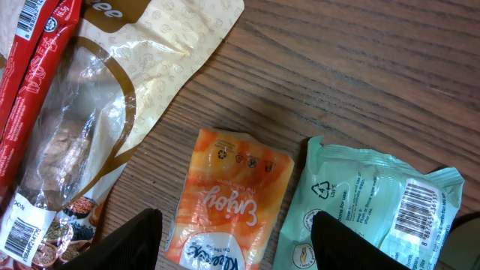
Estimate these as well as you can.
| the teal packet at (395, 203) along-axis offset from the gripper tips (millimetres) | 23 |
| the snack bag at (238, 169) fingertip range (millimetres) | 33 |
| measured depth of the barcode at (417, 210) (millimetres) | 117 |
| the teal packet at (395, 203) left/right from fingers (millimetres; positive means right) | +78 |
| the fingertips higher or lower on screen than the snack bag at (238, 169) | lower |
